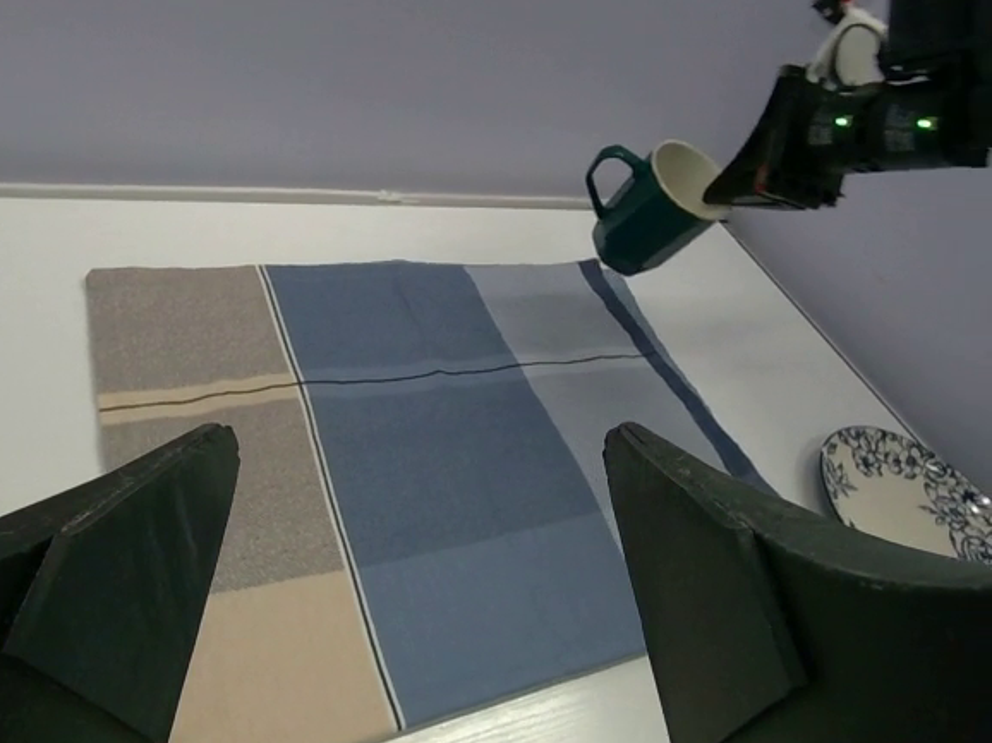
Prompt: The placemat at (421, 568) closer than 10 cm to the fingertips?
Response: Nope

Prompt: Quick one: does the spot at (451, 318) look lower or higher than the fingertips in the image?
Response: Higher

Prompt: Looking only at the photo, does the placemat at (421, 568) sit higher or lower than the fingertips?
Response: Lower

